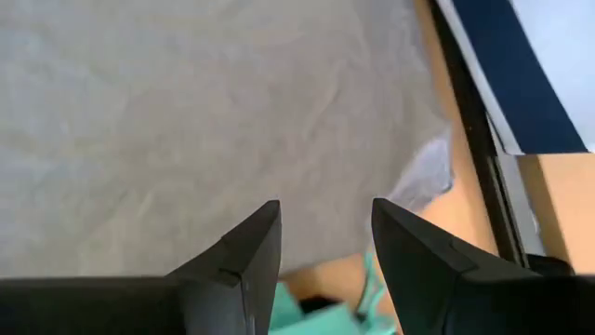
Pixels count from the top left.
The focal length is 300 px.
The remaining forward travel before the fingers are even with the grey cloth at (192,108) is 7.5 in.
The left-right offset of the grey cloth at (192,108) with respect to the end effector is 4.3 in left.
